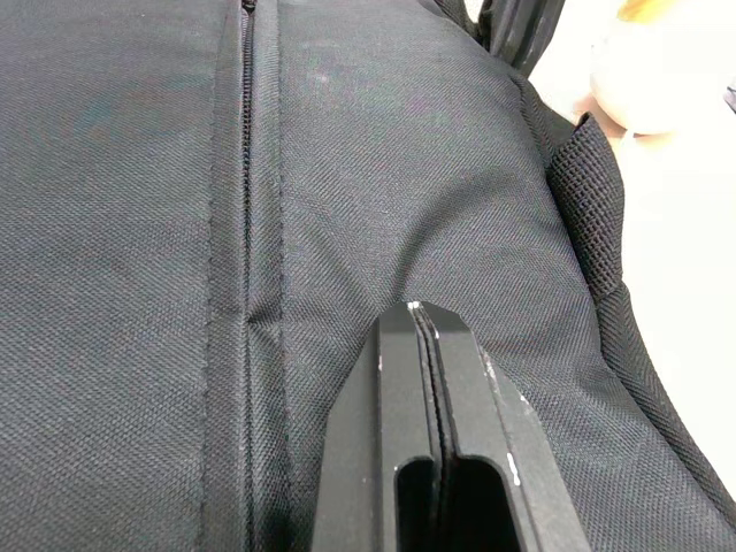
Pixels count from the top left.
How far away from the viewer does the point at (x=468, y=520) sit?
Looks like 2.4 in.
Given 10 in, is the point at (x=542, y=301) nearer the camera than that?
yes
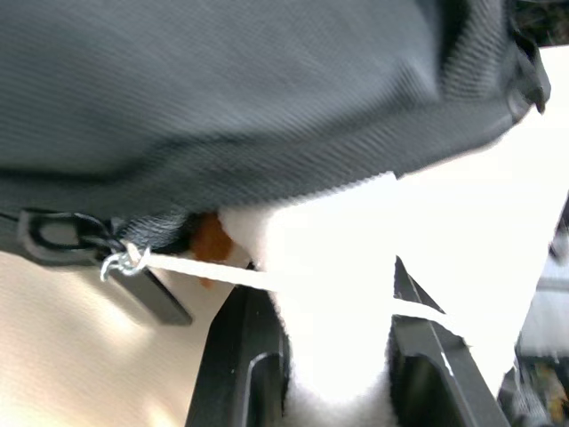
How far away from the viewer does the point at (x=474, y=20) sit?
Looks like 2.7 in.
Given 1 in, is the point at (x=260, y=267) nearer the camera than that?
no
